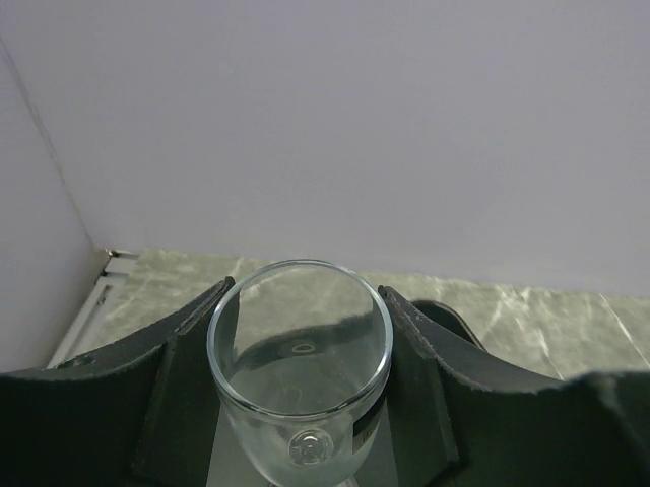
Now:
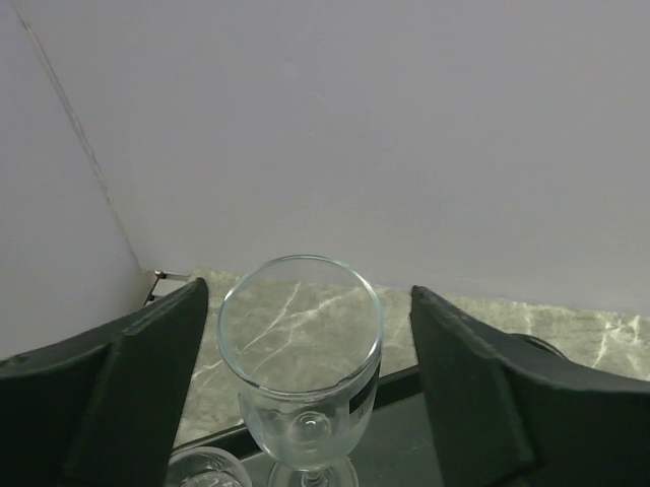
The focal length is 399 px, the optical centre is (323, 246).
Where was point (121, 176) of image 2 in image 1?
[75, 159]
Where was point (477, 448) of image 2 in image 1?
on the gripper
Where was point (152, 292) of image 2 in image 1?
[105, 269]
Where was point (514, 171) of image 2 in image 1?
[414, 160]
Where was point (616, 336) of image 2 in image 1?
[509, 303]
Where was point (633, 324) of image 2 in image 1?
[524, 294]
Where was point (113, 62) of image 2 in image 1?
[68, 56]
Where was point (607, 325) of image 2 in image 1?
[503, 295]
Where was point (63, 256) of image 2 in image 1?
[19, 228]
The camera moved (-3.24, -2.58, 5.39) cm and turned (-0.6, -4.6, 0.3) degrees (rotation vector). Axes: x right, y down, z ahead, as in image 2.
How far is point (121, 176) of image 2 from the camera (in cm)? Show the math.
Same point in image 1: (75, 159)
Lens distortion: small
Without the rotation = (75, 159) rotated by (0.6, 4.6, -0.3) degrees = (116, 160)
Disparity in y = 160 - 176 = -16 px
Pixels from centre = 160 - 246 = -86 px
Depth = (focal length × move down - pixels from centre × move ahead) / disparity = (399 × (-2.58) - (-86) × 5.39) / (-16) = (-1029.42 - (-463.54)) / (-16) = -565.88 / (-16) = 35.4 cm
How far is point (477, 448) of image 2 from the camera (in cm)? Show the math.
Same point in image 1: it moves with the camera, so can't triangulate
Depth ≈ 8.3 cm
